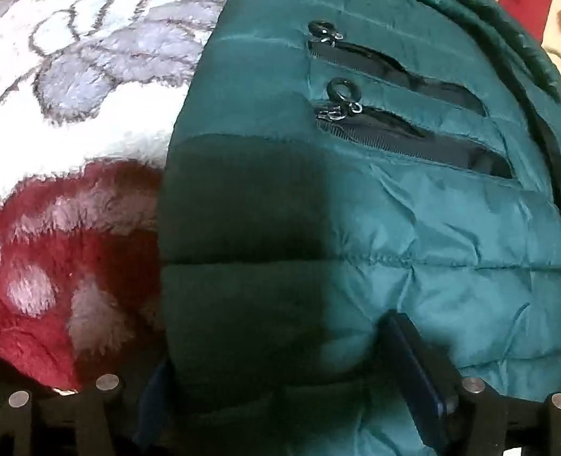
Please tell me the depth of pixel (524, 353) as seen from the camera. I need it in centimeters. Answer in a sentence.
The camera is separated from pixel (524, 353) by 11.1 centimeters.
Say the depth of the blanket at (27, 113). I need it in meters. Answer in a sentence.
From the viewpoint of this photo, the blanket at (27, 113) is 0.112 meters away.
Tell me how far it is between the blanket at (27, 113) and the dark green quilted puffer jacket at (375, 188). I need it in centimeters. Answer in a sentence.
Taking depth into account, the blanket at (27, 113) and the dark green quilted puffer jacket at (375, 188) are 15.4 centimeters apart.
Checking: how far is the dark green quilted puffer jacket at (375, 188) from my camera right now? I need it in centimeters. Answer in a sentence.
The distance between the lens and the dark green quilted puffer jacket at (375, 188) is 11.2 centimeters.
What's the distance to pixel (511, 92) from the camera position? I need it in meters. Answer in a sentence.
Relative to the camera, pixel (511, 92) sits at a depth of 0.181 meters.
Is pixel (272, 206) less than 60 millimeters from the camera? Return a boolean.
False
